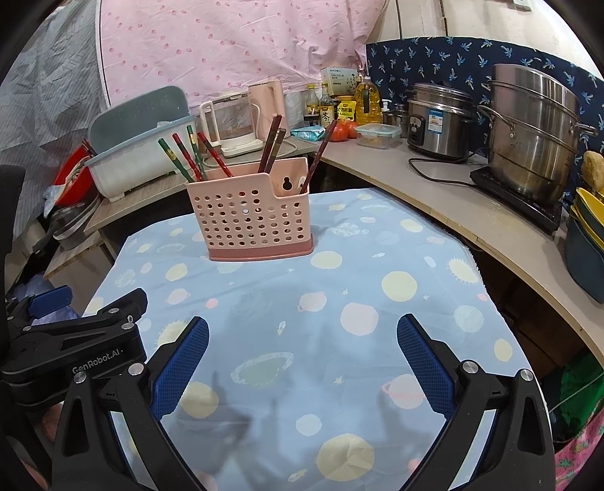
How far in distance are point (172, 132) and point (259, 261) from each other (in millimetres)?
531

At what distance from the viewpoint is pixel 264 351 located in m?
0.254

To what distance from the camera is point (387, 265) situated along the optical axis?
1.130ft

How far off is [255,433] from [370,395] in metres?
0.122

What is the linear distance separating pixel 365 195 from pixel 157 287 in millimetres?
496

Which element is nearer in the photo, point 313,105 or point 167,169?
point 167,169

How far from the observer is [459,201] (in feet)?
1.429

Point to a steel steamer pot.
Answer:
(532, 132)

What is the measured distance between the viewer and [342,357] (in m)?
0.241

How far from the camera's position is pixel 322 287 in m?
0.327

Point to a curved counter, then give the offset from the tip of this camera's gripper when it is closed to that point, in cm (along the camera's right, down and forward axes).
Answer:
[453,188], offset (37.4, -20.1, 35.6)

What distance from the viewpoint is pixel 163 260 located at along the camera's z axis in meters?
0.407

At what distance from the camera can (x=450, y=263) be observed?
0.338 metres

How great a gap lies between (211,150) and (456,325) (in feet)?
1.452

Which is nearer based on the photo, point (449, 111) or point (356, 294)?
point (356, 294)

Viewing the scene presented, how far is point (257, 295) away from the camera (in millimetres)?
325

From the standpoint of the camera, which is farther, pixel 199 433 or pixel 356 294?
pixel 356 294

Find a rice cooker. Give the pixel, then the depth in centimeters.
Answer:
(438, 121), 56.5 centimeters

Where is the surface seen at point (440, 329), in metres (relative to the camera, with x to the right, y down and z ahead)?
(0.172, 0.094, 0.248)

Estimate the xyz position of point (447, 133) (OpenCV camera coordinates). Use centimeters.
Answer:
(46.2, -38.9, 57.7)
